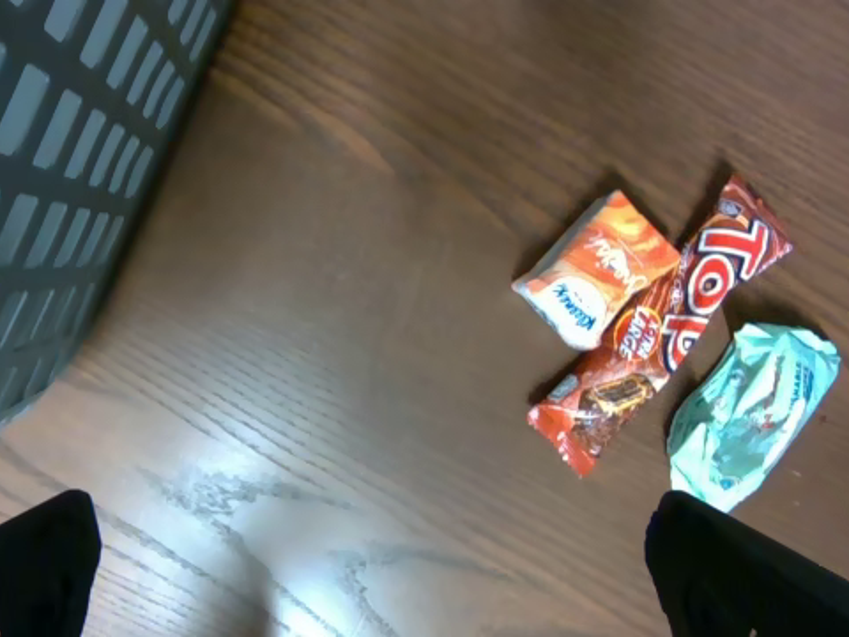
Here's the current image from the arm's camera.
Projected onto the approach axis, the distance from the fingertips to the pale green wipes packet comes to 18.1 cm.
The lateral shift required before the jaws line up with the pale green wipes packet is 20.0 cm to the right.
